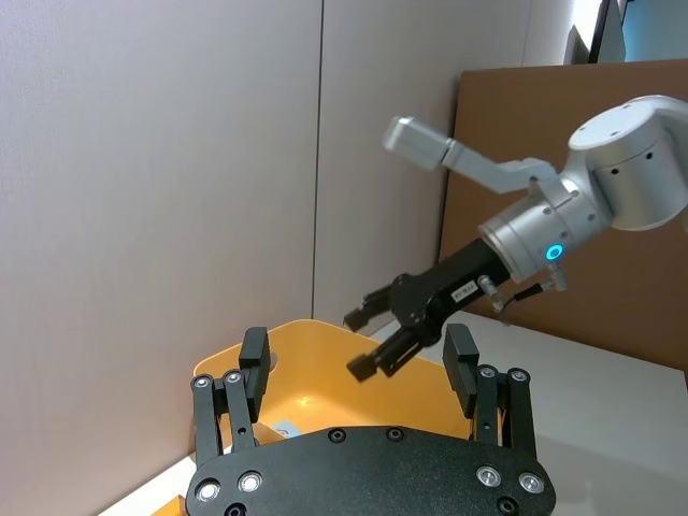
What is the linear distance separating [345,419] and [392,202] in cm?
39.1

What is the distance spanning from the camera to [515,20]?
1101mm

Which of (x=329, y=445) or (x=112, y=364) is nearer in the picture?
(x=329, y=445)

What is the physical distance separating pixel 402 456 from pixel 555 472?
0.50 metres

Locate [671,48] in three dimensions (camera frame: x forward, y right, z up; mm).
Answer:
(1850, 1448, 931)

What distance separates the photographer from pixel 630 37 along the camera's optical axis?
76.83 inches

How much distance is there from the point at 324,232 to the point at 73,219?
34.3 centimetres

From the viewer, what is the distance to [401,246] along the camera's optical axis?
839 mm

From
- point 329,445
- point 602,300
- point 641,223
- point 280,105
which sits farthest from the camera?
point 602,300

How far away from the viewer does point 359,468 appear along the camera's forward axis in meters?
0.12

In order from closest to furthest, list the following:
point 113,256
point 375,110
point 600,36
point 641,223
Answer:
point 641,223 < point 113,256 < point 375,110 < point 600,36

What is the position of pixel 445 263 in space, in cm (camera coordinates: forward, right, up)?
(36.1, 8.7, -0.3)

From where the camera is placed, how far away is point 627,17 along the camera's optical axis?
1.95m

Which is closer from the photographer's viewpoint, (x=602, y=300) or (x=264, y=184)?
(x=264, y=184)

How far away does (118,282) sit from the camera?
0.38 m

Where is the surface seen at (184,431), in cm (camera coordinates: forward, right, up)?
(48.1, -18.1, -19.6)

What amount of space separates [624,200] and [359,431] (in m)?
0.29

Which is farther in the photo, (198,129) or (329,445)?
(198,129)

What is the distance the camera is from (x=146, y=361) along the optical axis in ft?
1.39

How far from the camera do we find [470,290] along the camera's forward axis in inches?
13.20

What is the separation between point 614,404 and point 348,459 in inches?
27.32

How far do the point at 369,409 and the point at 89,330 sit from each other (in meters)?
0.35

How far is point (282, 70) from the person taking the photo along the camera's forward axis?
1.607 ft
